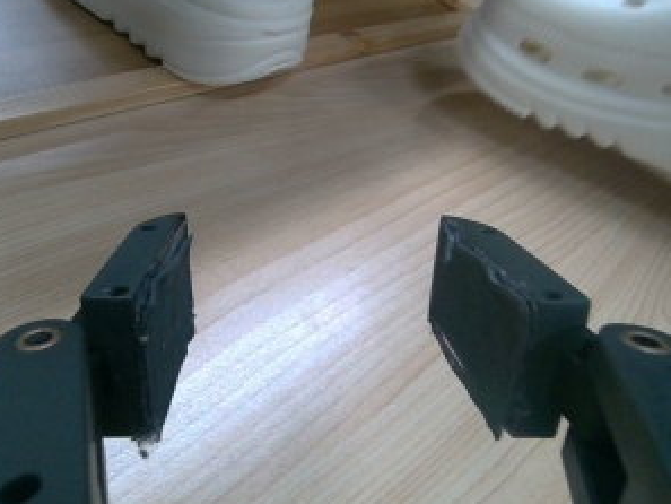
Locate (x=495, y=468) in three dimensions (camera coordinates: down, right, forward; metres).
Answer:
(0.080, 0.058, 0.185)

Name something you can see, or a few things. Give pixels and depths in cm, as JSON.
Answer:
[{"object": "shelved clog", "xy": [197, 28], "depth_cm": 24.3}]

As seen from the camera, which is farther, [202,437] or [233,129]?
[233,129]

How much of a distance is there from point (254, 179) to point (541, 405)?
187 millimetres

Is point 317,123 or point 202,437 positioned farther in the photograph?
point 317,123

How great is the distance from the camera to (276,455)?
164mm

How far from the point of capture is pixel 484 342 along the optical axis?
0.094 m

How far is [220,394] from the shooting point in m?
0.171

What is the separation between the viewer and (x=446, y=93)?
1.173ft

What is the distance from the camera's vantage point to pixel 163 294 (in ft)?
0.277

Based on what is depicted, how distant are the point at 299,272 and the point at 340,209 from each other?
0.049 metres

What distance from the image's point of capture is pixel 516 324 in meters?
0.084

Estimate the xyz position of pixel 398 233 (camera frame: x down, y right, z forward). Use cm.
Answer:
(-0.9, 3.1, 25.1)

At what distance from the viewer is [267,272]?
0.212 meters

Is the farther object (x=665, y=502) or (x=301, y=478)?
(x=301, y=478)

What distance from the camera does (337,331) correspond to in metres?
0.203

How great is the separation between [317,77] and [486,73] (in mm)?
107

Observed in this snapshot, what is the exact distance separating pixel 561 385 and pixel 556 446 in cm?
13.7
